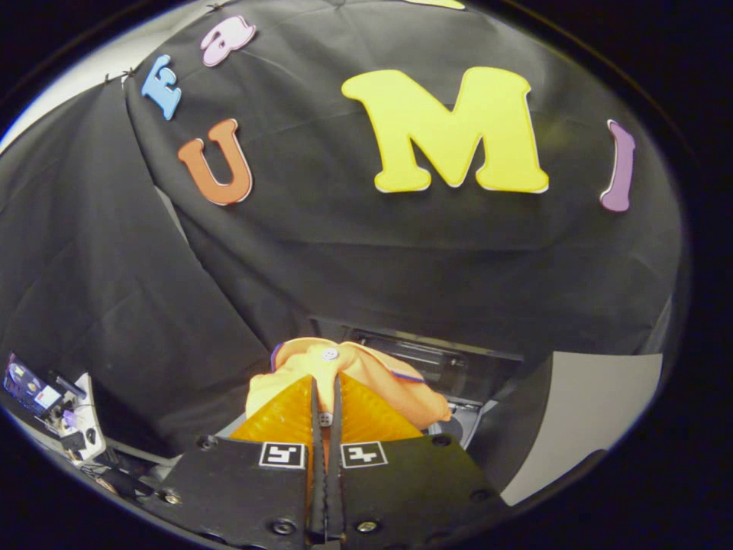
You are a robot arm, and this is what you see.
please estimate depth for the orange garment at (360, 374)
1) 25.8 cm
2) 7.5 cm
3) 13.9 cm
3
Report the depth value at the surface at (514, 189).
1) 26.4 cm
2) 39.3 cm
2
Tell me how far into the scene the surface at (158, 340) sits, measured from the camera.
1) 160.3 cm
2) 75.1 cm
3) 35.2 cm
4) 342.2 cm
2
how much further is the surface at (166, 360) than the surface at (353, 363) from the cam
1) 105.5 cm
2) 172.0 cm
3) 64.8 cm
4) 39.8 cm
3
